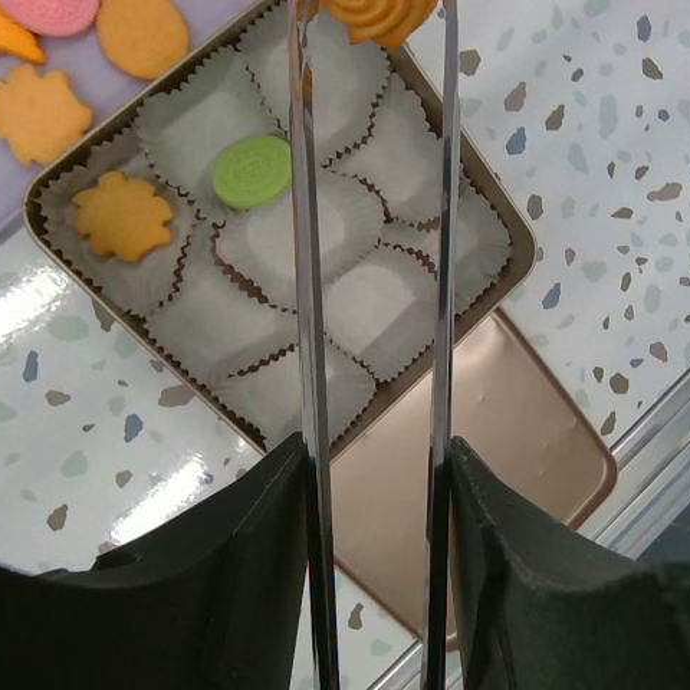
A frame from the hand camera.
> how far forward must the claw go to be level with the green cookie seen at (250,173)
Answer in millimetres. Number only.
170
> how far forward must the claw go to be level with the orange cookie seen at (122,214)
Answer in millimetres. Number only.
150
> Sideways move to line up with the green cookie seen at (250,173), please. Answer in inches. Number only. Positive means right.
-3
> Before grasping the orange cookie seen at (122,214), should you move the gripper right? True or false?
false
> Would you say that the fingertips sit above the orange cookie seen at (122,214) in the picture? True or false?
false
